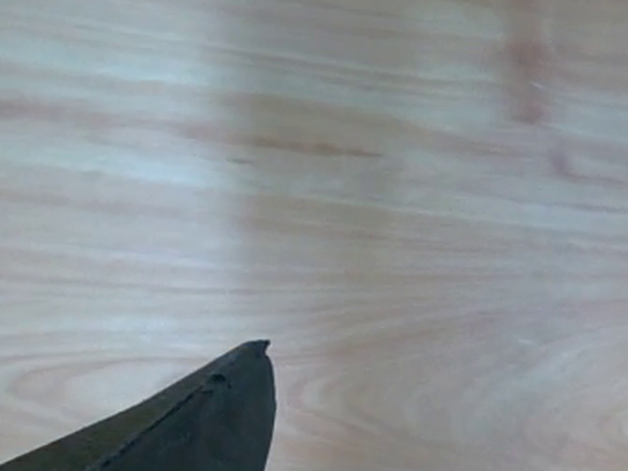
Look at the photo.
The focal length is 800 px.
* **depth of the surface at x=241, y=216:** 257 millimeters
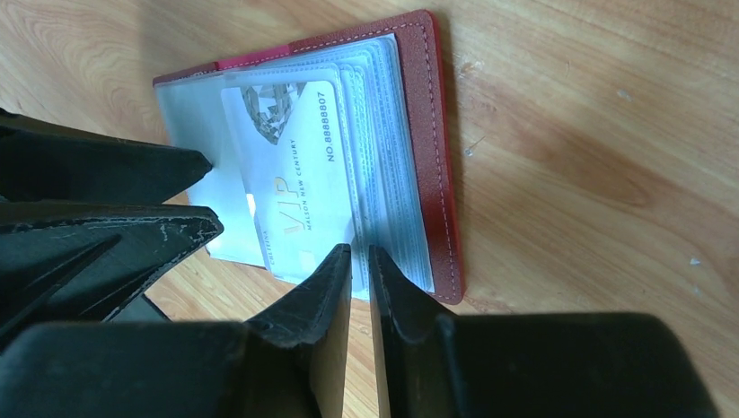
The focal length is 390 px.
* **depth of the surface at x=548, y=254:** 126 millimeters
